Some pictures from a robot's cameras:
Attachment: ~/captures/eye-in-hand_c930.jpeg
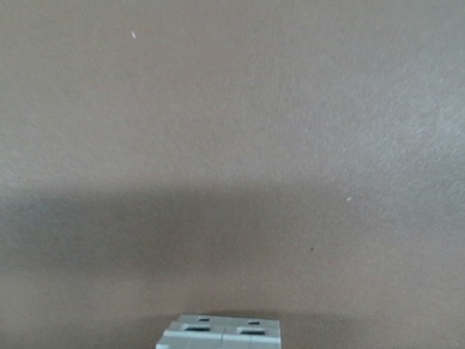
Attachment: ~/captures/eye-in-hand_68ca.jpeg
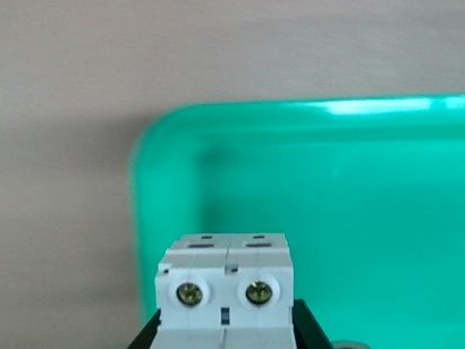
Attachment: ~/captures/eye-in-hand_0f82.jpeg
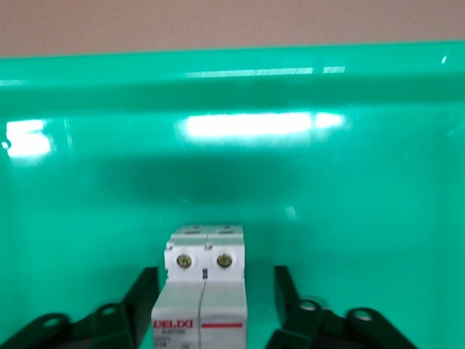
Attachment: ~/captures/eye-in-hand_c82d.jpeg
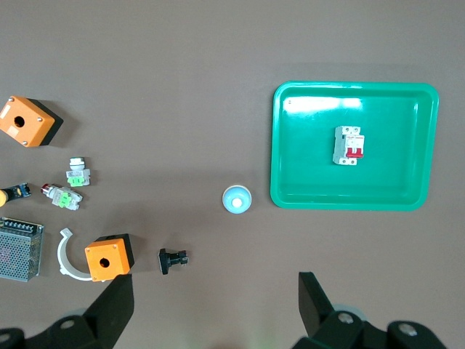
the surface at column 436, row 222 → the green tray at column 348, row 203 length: 8 inches.
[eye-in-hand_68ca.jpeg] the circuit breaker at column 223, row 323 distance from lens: 5 inches.
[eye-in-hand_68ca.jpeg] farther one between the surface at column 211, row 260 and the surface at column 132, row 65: The surface at column 132, row 65.
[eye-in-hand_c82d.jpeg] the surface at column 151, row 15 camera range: 22 inches.
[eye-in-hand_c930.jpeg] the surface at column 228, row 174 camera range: 6 inches.
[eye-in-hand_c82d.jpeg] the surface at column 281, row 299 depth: 26 inches.
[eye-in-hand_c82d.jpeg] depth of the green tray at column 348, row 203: 24 inches.
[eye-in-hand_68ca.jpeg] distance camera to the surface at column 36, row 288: 10 inches.
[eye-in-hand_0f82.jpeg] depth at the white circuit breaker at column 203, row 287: 5 inches.
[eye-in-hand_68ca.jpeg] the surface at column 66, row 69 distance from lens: 10 inches.
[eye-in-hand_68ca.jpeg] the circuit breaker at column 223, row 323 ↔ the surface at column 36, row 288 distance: 7 inches.
